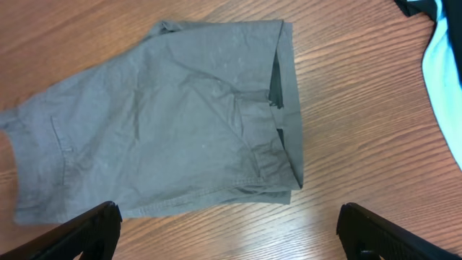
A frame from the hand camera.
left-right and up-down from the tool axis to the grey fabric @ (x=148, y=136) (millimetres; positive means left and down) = 142, 109
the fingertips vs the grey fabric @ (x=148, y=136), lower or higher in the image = lower
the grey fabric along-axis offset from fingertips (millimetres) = 293
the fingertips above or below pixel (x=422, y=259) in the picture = above
